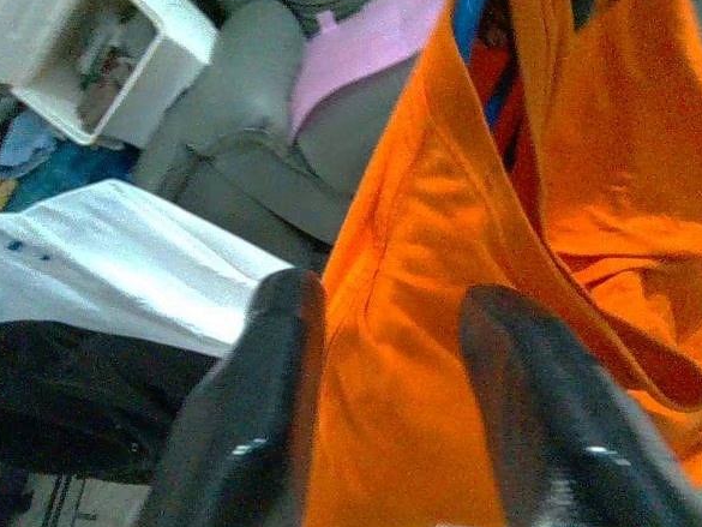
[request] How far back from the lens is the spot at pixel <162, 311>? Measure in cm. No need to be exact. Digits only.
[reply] 83
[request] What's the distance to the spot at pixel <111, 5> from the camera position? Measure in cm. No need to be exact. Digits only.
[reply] 116
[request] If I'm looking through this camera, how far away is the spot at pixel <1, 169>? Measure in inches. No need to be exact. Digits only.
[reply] 45
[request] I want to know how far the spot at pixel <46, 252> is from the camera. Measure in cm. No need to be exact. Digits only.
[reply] 77
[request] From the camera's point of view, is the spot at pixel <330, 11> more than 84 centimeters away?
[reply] Yes.
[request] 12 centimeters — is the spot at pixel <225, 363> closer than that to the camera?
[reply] Yes.
